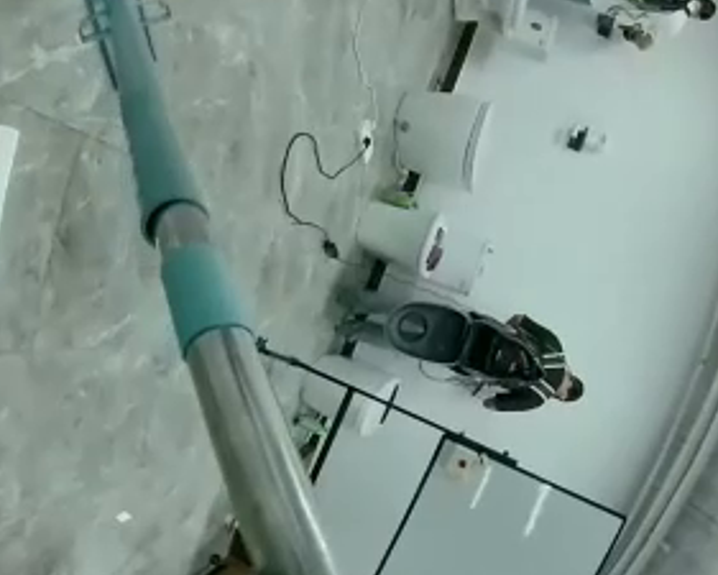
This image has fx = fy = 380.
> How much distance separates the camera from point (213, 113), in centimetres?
~88.9 centimetres
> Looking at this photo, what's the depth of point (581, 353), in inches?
~99.6 inches
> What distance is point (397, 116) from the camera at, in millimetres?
~2229 millimetres
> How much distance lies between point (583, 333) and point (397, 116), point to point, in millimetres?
~1864 millimetres
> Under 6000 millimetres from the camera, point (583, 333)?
yes
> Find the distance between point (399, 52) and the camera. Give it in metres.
~1.909 metres
